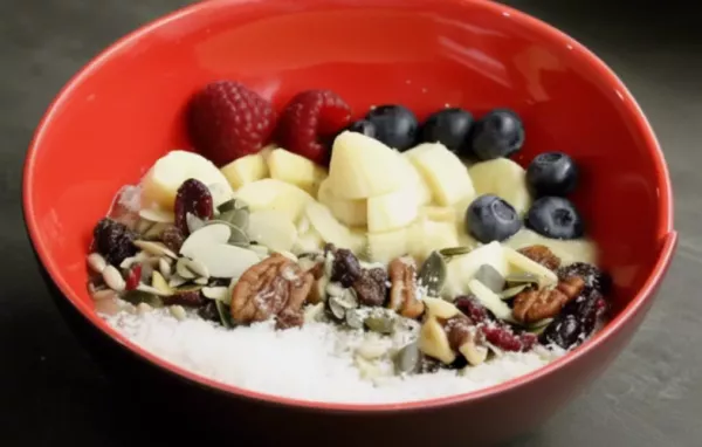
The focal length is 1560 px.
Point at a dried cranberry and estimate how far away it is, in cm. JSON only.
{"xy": [192, 203], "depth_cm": 39.4}
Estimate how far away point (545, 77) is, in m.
0.431
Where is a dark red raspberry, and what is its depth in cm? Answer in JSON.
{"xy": [229, 122], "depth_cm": 42.1}
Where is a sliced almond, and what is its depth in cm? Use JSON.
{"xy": [205, 239], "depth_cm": 38.7}
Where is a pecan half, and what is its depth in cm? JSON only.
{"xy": [272, 293], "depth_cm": 37.4}
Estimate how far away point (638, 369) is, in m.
0.398
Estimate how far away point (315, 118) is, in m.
0.426
